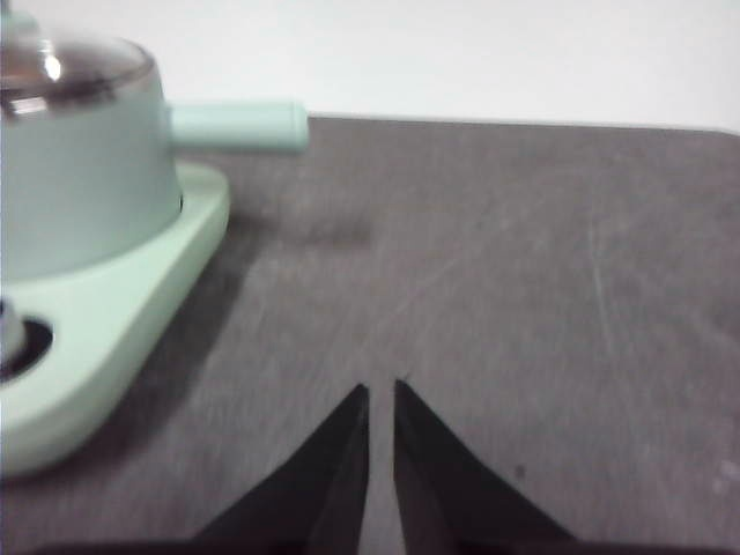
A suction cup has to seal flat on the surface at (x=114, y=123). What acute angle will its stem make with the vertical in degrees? 88 deg.
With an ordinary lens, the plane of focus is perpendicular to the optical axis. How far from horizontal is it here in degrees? 56 deg.
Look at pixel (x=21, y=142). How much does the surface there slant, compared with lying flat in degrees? 89 deg.
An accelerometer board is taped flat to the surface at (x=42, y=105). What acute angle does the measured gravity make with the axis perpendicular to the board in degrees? 73 deg.
